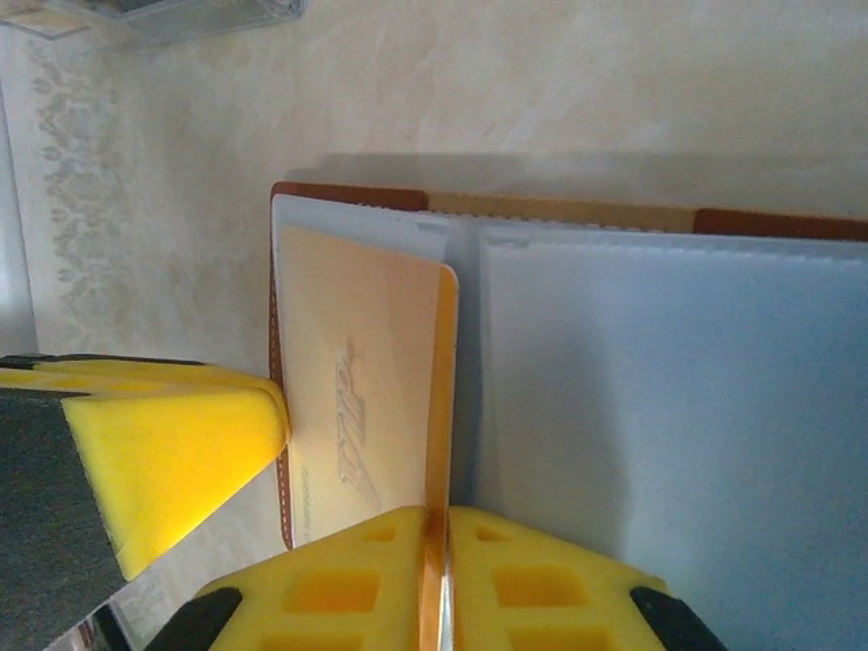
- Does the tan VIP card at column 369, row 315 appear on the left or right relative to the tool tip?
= left
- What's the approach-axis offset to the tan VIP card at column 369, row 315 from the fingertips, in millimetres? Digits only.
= 22
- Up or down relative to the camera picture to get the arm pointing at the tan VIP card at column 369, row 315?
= up
